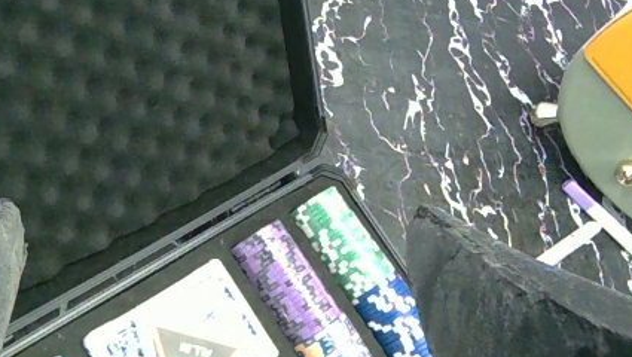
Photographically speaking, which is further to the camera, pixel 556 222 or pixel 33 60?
pixel 556 222

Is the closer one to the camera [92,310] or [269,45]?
[92,310]

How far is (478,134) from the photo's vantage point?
61.6 cm

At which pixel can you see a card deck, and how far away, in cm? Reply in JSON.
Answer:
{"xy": [188, 350], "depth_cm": 34.5}

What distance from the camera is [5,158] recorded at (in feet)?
1.007

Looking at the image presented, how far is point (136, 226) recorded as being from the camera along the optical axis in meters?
0.369

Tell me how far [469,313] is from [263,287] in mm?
273

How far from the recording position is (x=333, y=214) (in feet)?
1.370

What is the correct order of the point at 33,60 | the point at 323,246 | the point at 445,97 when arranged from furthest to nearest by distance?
the point at 445,97 → the point at 323,246 → the point at 33,60

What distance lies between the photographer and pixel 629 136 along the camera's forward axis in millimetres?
588

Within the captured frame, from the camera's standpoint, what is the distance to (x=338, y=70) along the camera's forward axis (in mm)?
564

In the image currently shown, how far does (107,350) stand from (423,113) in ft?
1.201

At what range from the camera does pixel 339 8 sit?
597 mm

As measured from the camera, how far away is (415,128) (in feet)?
1.904

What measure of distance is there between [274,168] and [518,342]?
331 mm

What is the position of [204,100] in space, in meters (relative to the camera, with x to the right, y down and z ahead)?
(-0.069, -0.048, 0.392)

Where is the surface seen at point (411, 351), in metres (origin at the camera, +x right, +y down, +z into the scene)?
(0.056, 0.105, 0.410)

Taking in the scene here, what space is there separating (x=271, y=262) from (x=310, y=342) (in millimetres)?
50
